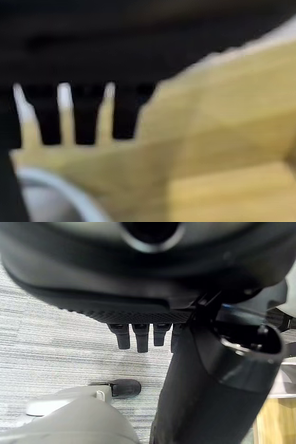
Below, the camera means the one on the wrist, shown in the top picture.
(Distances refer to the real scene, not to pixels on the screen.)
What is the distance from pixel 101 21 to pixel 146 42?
1.0cm

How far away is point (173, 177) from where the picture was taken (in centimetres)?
22.4

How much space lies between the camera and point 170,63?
0.220 feet

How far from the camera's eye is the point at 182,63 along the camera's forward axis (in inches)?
2.66

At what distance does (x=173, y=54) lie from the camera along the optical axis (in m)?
0.07

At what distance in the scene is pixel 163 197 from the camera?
0.21m

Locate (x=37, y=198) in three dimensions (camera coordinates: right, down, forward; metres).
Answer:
(-0.067, 0.053, 0.184)

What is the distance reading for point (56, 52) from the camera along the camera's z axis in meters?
0.06

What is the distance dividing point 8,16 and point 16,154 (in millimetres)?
197

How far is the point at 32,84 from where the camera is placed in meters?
0.07

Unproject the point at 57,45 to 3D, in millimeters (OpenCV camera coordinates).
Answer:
(-17, -12, 58)

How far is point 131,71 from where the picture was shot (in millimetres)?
67

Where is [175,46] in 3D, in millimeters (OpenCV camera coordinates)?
(5, -12, 63)

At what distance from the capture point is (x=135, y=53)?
6.3cm
